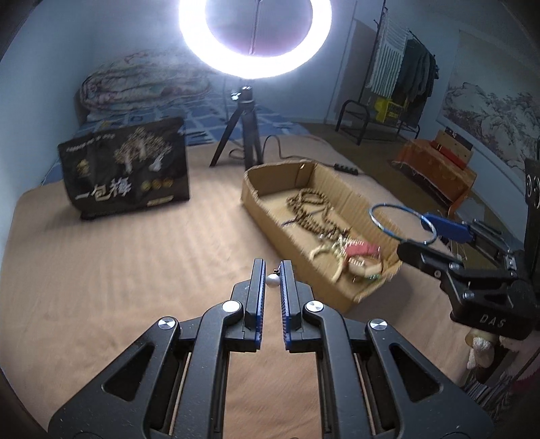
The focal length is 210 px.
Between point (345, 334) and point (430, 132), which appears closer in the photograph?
point (345, 334)

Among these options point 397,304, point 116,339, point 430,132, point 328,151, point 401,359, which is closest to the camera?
point 401,359

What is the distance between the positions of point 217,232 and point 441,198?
174.9cm

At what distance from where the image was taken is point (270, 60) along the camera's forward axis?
0.29 m

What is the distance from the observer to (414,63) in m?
1.34

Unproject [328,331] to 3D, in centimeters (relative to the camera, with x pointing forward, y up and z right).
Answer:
(6.4, -4.2, 2.1)

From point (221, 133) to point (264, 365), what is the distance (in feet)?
2.10

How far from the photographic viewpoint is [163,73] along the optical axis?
73.7 cm

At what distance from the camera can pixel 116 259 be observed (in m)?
0.23

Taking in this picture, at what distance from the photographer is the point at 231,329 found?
7.1cm

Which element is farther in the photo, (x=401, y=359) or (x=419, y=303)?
(x=419, y=303)

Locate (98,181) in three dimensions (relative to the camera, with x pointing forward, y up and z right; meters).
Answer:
(0.250, 0.052, -0.284)

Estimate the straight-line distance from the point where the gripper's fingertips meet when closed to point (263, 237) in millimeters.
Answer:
188

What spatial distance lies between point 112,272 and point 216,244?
16.3 centimetres

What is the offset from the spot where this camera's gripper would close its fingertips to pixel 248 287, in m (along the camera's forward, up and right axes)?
(-0.037, 0.000, -0.010)

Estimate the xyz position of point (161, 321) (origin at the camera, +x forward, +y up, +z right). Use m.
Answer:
(0.065, -0.042, -0.043)

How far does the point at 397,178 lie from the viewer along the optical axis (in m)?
1.42

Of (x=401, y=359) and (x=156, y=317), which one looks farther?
(x=156, y=317)

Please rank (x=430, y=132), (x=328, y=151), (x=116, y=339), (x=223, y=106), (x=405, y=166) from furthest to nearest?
(x=430, y=132) → (x=405, y=166) → (x=223, y=106) → (x=328, y=151) → (x=116, y=339)

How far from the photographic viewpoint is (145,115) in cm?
72.7

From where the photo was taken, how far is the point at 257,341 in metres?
0.07

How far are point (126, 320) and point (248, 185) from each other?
0.25 metres

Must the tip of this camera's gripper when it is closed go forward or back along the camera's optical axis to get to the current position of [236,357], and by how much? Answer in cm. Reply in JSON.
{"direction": "forward", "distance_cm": 5.2}

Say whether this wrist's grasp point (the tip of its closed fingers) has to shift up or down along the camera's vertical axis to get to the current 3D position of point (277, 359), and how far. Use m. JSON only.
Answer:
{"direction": "down", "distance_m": 0.125}

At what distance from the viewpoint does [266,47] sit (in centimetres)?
27.2

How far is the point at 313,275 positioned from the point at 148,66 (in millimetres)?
1073

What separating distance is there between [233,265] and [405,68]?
8.156ft
